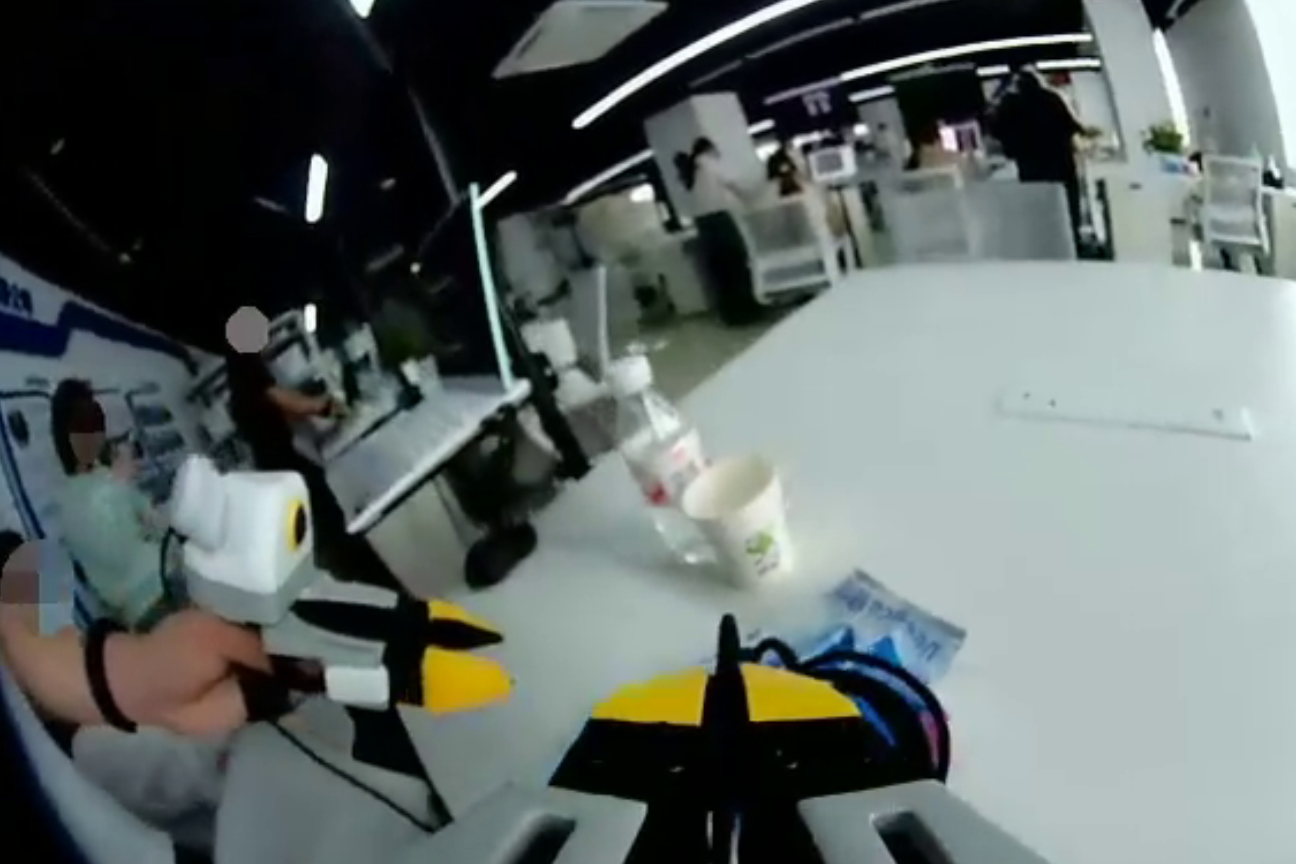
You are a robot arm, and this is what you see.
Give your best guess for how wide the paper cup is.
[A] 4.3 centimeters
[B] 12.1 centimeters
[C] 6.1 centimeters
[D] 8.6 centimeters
C
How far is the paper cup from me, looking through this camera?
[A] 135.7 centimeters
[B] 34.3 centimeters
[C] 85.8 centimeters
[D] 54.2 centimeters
B
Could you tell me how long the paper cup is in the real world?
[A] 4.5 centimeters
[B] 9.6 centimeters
B
